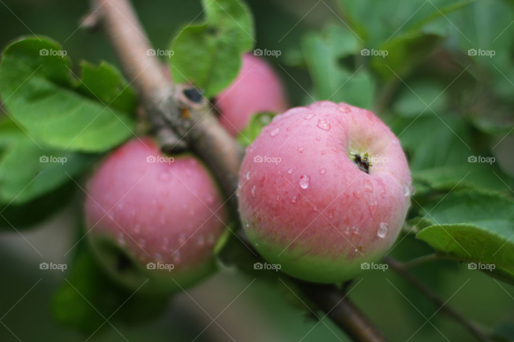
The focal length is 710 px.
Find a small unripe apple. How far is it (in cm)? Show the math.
Position in the image: (323, 191)
Edge pixels: (294, 276), (352, 106)
Size in pixels = √((352 - 294)² + (276 - 106)²) = 180 px
Physical size ≈ 5.7 cm
Depth = focal length × physical size / size in pixels = 710 × 5.7 / 180 = 22.5 cm
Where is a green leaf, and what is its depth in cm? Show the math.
Position in the image: (99, 298)
Edge pixels: (58, 288), (161, 312)
Size in pixels = √((161 - 58)² + (312 - 288)²) = 106 px
Physical size ≈ 4.5 cm
Depth = focal length × physical size / size in pixels = 710 × 4.5 / 106 = 30.1 cm
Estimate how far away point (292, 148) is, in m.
0.225
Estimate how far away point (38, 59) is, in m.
0.255
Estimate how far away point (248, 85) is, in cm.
31.0
